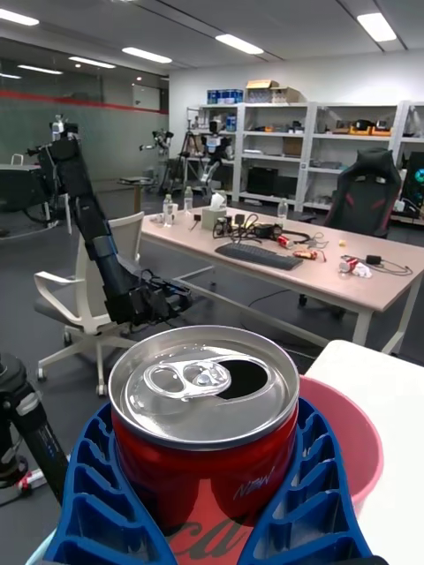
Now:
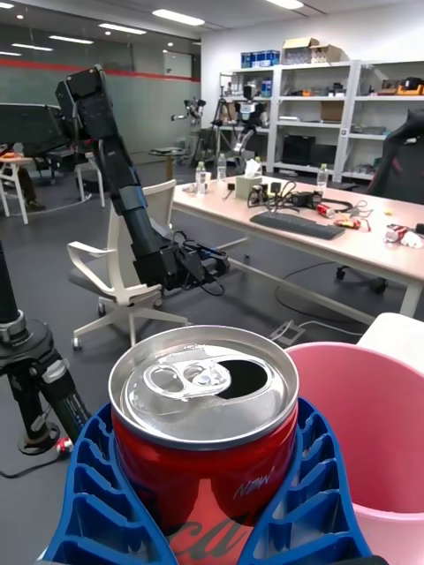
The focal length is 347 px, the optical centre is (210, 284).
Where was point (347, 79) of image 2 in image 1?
[305, 118]
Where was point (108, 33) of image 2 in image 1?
[78, 65]
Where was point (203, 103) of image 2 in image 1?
[171, 135]
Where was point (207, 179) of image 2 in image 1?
[174, 210]
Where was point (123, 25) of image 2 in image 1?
[93, 59]
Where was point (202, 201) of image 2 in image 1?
[169, 232]
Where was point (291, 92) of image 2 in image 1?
[255, 127]
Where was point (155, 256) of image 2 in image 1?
[125, 297]
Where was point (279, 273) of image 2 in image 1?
[244, 300]
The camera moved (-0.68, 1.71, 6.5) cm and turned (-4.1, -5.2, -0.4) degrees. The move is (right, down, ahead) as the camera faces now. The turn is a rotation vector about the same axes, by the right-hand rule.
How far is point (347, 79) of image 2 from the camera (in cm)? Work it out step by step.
Same point in image 1: (305, 118)
Lens distortion: small
Corrected for the turn = (305, 118) rotated by (4.1, 5.2, 0.4) degrees = (346, 81)
Parallax in y = 81 - 79 = 2 px, too small to triangulate
Depth: about 596.6 cm
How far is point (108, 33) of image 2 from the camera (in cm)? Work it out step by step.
Same point in image 1: (78, 65)
Lens distortion: small
Corrected for the turn = (78, 65) rotated by (4.1, 5.2, 0.4) degrees = (109, 35)
Parallax in y = 35 - 33 = 2 px, too small to triangulate
Depth: about 628.6 cm
